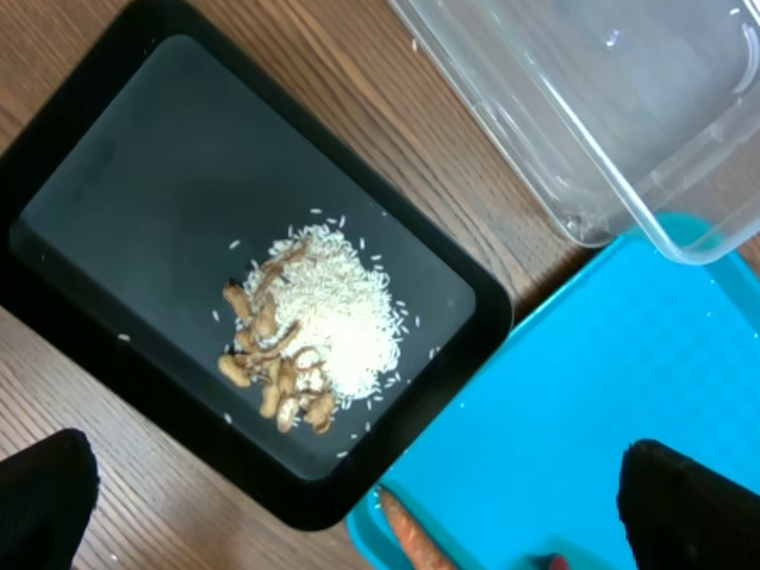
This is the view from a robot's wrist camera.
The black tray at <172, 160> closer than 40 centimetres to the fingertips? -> Yes.
